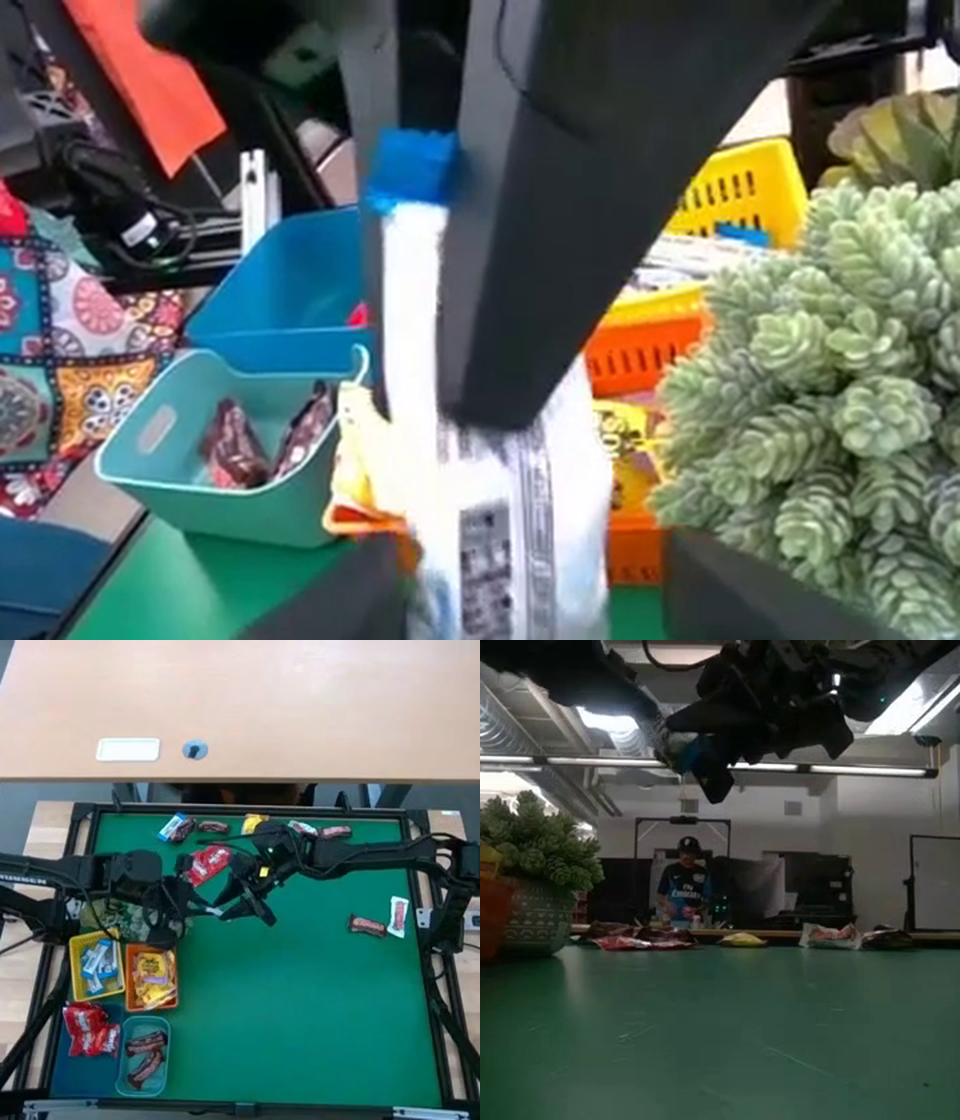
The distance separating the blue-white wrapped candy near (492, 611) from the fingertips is 11 millimeters.
